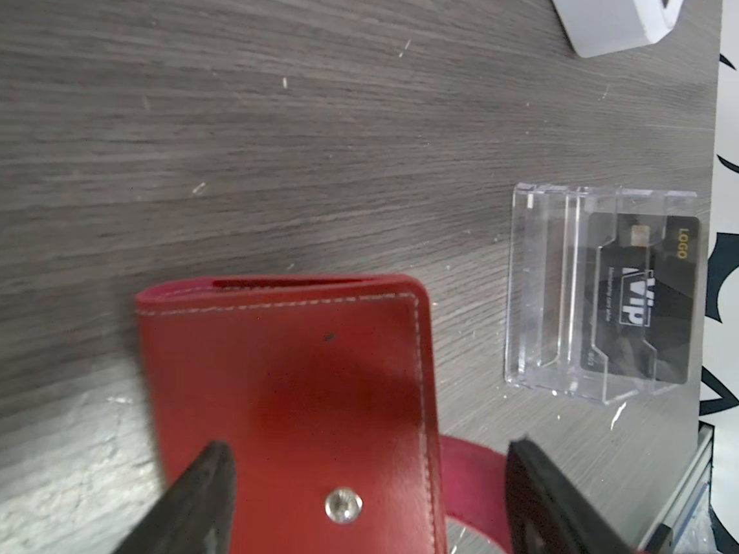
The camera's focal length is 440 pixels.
how far forward must the claw go to be level with the black VIP credit card
Answer in a sentence. The along-axis distance from the fingertips to the black VIP credit card works out to 13.1 cm.
Looking at the gripper, is the black VIP credit card off to its left or its right? Answer in a sentence. Horizontally, the black VIP credit card is offset from the gripper to the right.
